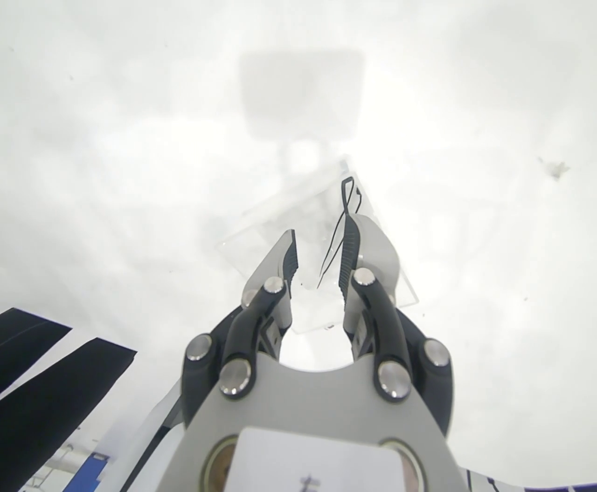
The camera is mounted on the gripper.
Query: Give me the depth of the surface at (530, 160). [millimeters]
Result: Around 120 millimeters.
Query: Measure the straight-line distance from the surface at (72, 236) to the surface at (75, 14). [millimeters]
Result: approx 174 millimeters
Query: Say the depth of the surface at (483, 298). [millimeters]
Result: It's about 172 millimeters away.
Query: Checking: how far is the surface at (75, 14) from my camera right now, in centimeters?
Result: Depth: 11 centimeters.
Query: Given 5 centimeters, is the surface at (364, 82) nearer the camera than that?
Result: no
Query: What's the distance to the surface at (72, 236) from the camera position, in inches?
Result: Estimated at 8 inches.
